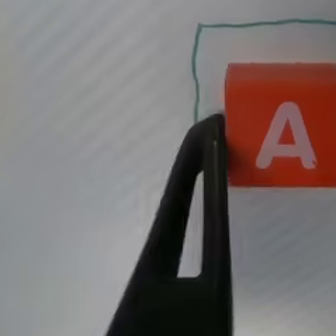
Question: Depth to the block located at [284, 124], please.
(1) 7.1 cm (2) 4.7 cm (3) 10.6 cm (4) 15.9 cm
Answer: (3) 10.6 cm

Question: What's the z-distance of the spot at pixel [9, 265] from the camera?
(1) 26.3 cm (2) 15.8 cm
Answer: (2) 15.8 cm

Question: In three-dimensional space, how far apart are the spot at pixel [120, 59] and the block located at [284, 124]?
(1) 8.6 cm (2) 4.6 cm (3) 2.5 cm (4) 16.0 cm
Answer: (2) 4.6 cm

